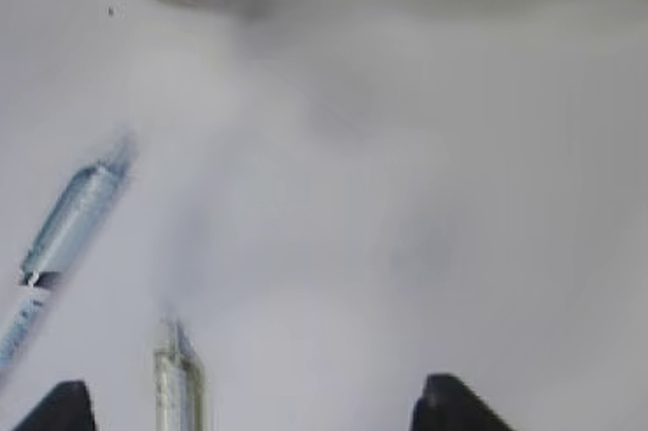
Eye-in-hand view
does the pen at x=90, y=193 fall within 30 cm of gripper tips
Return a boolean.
True
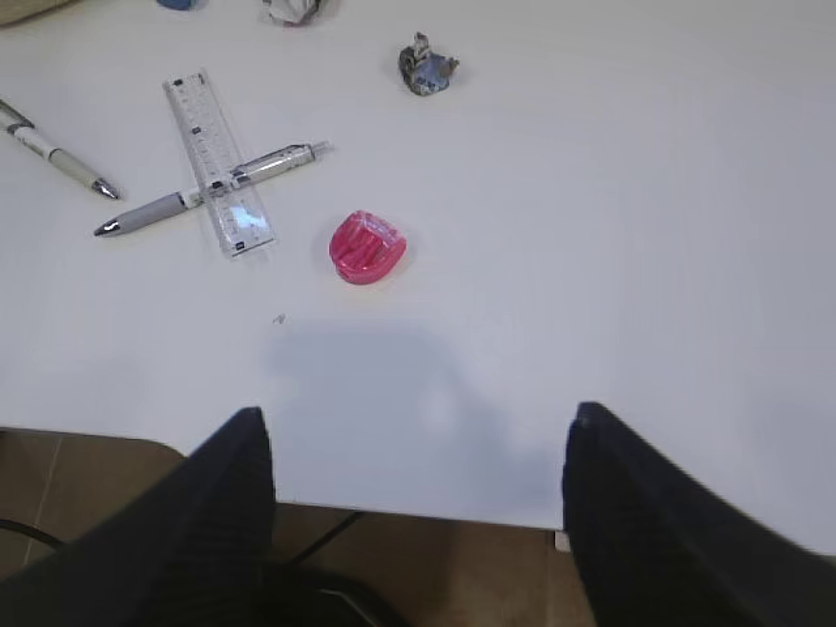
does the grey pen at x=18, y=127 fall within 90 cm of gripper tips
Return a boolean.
True
